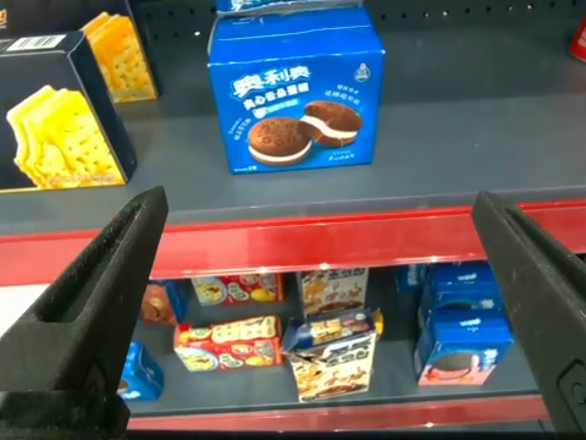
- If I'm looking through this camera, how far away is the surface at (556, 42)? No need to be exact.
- 0.43 m
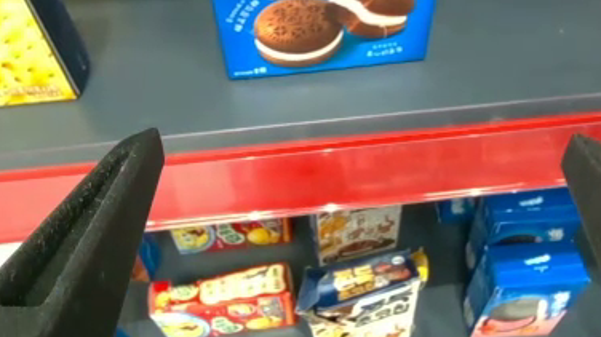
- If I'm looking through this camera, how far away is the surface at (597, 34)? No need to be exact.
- 0.30 m
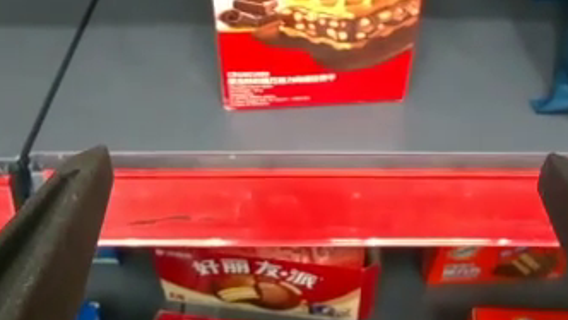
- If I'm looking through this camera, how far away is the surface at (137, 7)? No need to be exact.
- 0.39 m
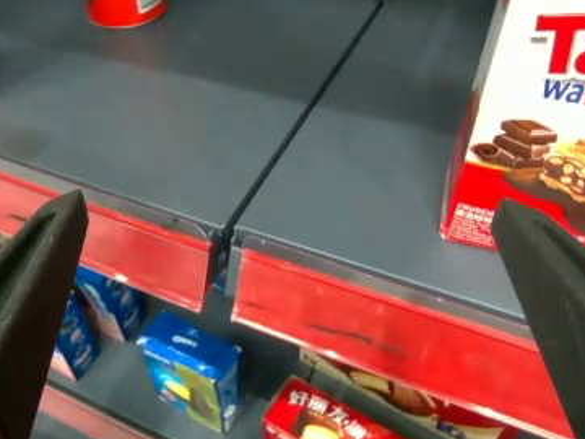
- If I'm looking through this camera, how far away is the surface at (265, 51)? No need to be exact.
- 0.41 m
